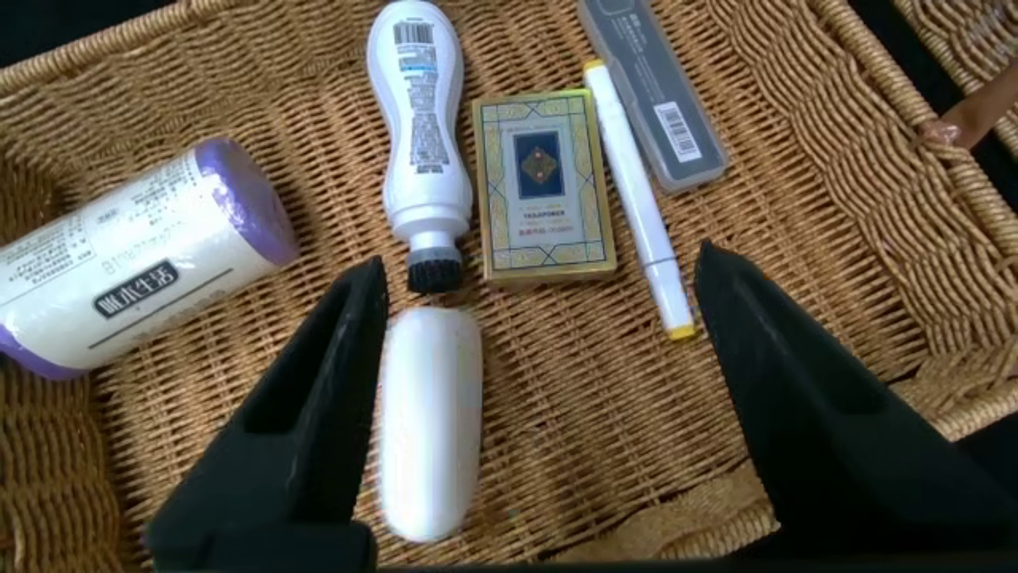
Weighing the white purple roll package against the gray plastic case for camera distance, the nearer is the white purple roll package.
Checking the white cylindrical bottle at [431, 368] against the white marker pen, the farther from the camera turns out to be the white marker pen.
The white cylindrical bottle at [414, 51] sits 25cm from the camera.
